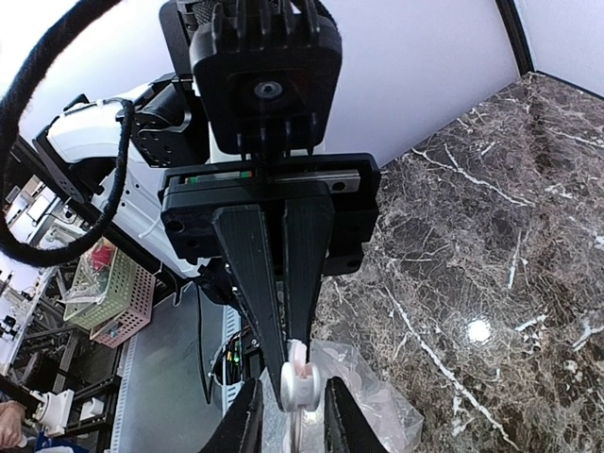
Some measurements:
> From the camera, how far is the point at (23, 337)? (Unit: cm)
212.2 centimetres
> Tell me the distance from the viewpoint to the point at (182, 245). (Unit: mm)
156 millimetres
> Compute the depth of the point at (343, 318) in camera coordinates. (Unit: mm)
449 millimetres
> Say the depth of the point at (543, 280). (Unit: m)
0.297 metres
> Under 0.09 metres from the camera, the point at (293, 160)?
no
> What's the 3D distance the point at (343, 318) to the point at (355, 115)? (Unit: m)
0.382 metres
